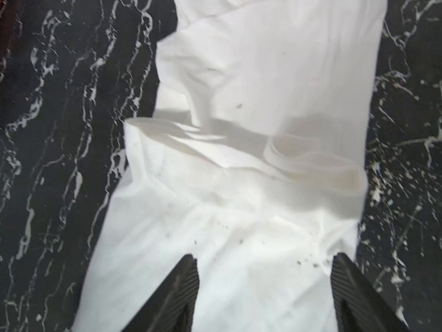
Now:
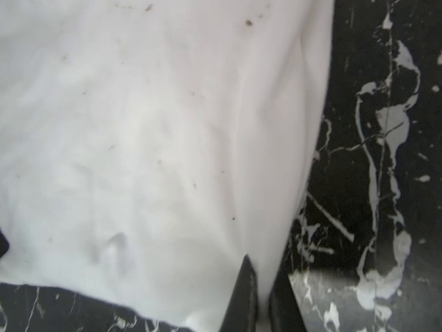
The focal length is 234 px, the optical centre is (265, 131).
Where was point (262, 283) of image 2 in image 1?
moved
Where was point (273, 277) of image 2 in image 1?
moved
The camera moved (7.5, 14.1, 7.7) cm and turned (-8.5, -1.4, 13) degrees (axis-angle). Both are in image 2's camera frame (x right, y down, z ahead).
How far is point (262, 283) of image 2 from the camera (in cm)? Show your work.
Match in image 1: it moved, so can't triangulate
Depth ≈ 8.3 cm
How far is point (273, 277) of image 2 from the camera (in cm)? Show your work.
Match in image 1: it moved, so can't triangulate
Depth ≈ 8.4 cm
